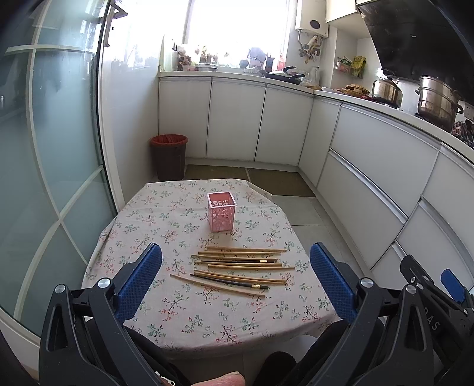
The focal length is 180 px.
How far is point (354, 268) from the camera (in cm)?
77.1
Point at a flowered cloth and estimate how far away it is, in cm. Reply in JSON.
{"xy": [178, 312], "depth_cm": 33.1}
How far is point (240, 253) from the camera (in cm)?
50.3
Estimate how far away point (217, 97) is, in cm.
121.0
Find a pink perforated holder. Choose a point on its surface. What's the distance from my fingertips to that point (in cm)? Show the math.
Where the fingertips would meet: pixel (236, 242), depth: about 13.1 cm
Pink perforated holder: pixel (221, 211), depth: about 52.7 cm
Ahead = object depth - fingertip depth = 52.7 - 13.1 = 39.6 cm
Right of the fingertips: about -4.5 cm
Down from the fingertips: about 1.5 cm
Straight-line distance = sqrt(ahead^2 + right^2 + down^2) = sqrt(39.6^2 + (-4.5)^2 + 1.5^2) = 39.9 cm
